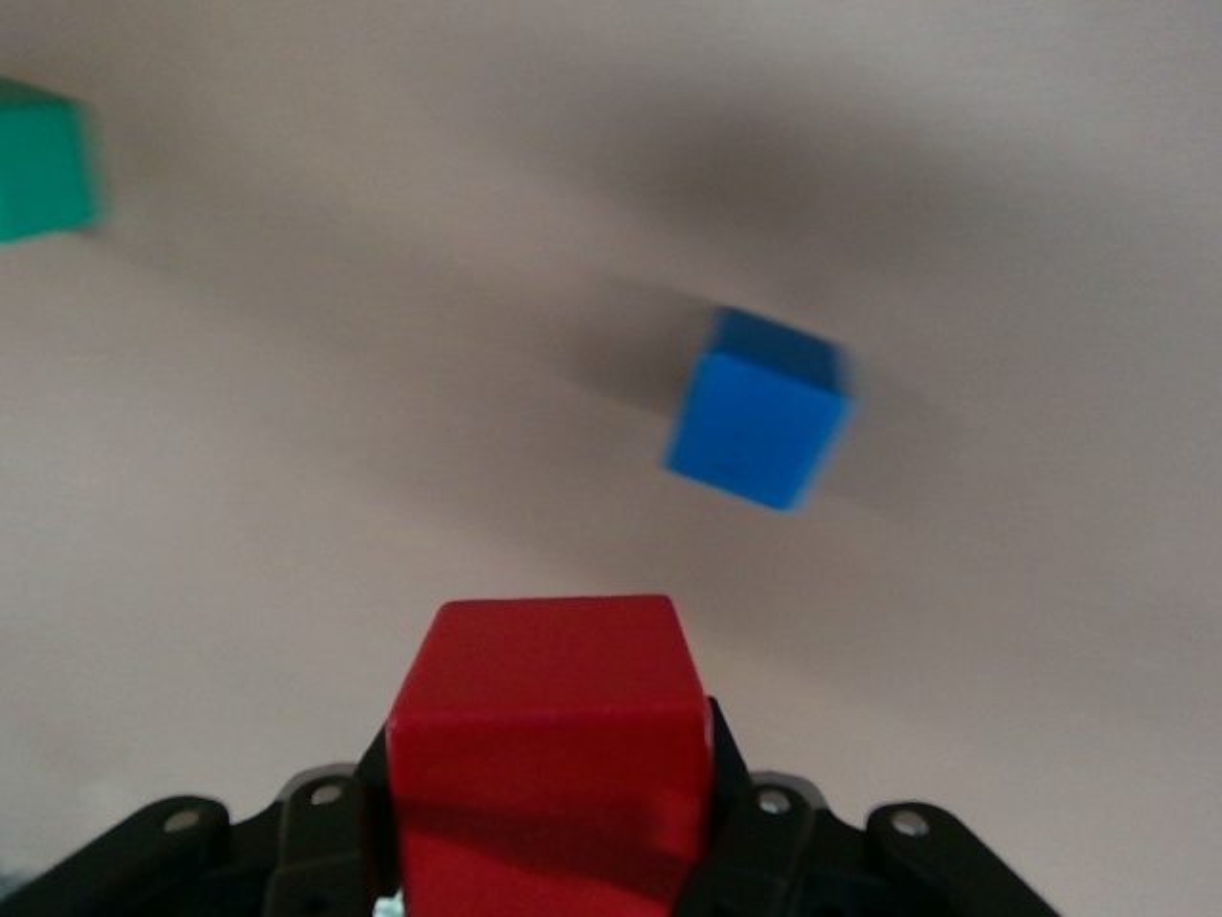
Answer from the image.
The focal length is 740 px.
quick check: the blue cube at (x=758, y=411) or the red block at (x=545, y=755) closer to cam? Return JSON.
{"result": "red block"}

I need the actual distance from the blue cube at (x=758, y=411) to the red block at (x=545, y=755), not the on-screen one. Measure in mm. Return JSON.
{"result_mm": 155}

I'm curious how wide the blue cube at (x=758, y=411) is. Measure in mm. Return JSON.
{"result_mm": 52}

